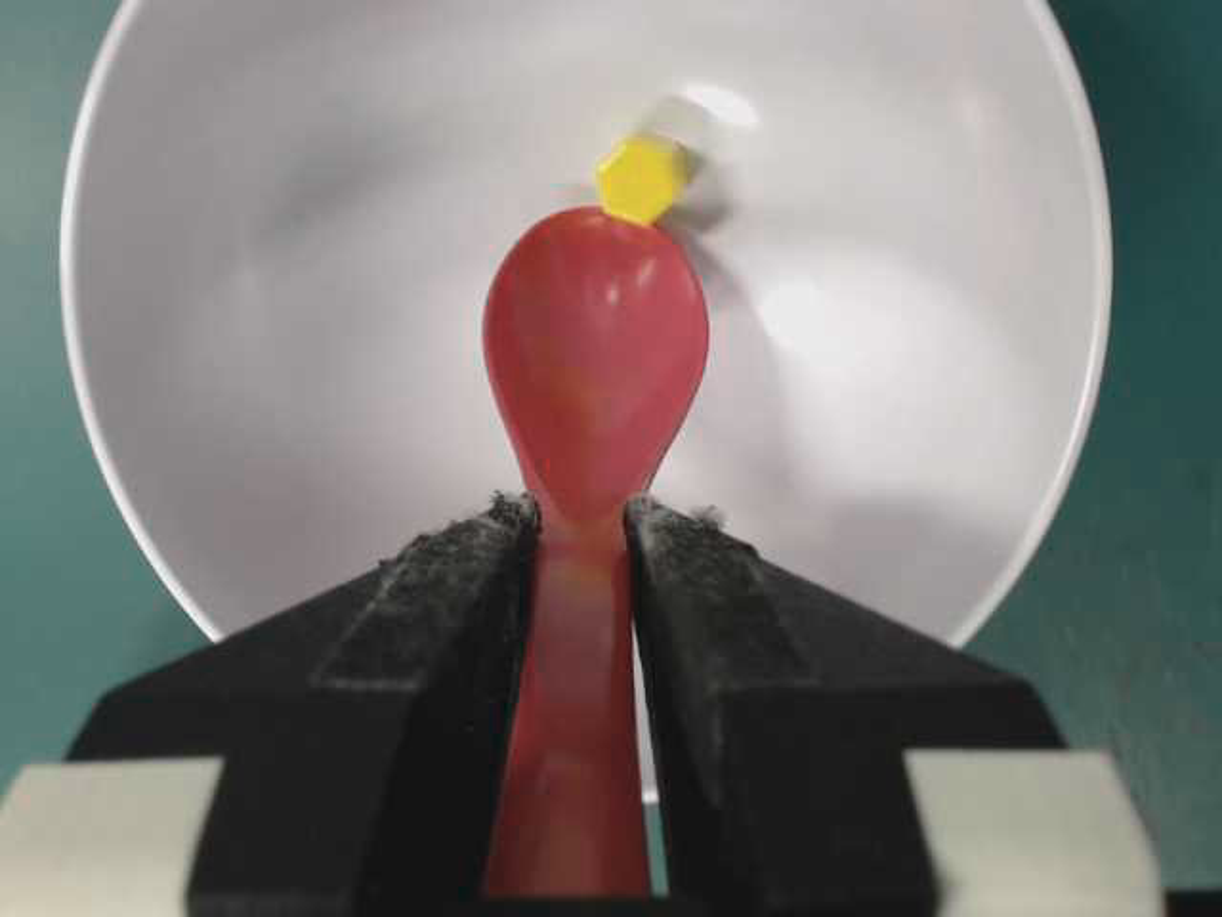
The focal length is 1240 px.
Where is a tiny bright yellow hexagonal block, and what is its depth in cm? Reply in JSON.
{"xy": [642, 176], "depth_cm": 21.7}
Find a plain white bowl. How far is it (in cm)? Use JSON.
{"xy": [308, 180], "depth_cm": 21.8}
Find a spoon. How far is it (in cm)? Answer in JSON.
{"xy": [569, 400], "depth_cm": 17.5}
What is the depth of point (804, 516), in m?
0.218
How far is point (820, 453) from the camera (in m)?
0.219
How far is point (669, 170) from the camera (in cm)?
21.6
